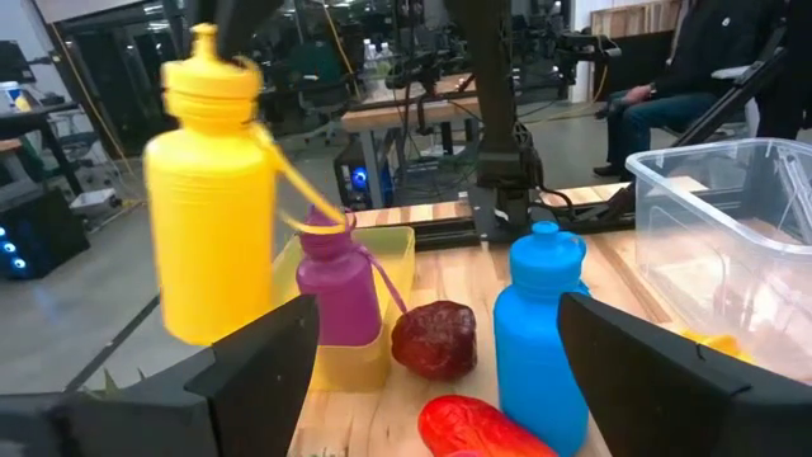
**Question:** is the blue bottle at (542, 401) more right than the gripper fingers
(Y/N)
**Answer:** Y

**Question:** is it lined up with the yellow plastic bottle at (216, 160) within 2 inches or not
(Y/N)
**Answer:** N

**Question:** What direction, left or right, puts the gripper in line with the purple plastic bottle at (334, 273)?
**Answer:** left

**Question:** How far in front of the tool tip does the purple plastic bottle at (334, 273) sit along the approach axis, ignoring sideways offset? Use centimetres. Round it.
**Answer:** approximately 24 centimetres

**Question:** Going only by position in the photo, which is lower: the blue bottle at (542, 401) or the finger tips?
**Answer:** the blue bottle at (542, 401)

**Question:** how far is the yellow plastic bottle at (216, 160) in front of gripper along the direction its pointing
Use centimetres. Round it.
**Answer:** approximately 13 centimetres

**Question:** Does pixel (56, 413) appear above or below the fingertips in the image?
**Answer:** below

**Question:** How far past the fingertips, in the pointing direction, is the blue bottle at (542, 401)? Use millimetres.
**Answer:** approximately 137 millimetres

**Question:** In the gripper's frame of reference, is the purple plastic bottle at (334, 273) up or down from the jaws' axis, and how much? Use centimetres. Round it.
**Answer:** down 11 centimetres

